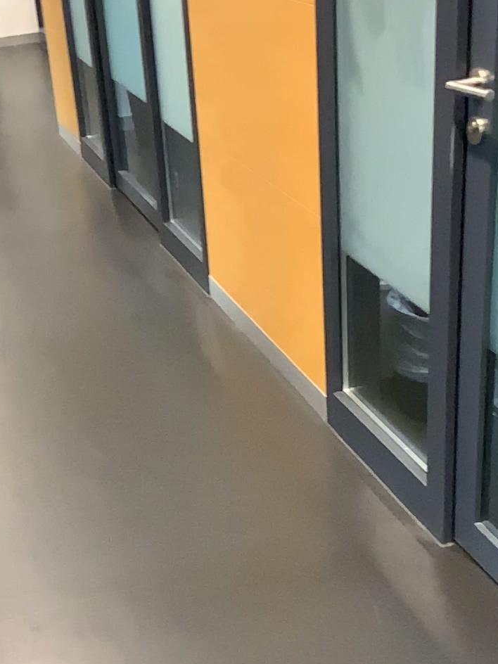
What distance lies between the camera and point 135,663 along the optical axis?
85.6 inches

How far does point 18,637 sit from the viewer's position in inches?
89.2

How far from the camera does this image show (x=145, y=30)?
4.15m

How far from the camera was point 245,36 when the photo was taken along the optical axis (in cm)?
311

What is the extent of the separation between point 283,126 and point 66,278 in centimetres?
153

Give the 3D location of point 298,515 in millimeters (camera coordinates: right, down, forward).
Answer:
(117, 436, 2633)

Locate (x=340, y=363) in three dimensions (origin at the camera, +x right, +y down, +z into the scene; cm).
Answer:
(24, 8, 299)

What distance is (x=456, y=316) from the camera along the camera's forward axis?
2.26 meters

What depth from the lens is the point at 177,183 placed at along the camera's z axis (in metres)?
4.10

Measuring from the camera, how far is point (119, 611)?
2337mm

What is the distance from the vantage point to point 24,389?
336cm

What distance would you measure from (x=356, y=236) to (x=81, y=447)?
952mm

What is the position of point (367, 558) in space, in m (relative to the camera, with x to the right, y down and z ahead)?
(0.26, 0.50, 2.46)

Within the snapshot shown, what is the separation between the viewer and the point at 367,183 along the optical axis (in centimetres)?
256
